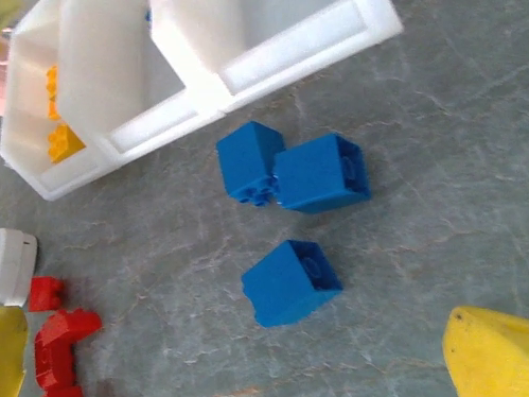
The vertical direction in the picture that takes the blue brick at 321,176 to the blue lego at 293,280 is down.
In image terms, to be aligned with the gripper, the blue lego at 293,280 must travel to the left.
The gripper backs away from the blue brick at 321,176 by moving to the left.
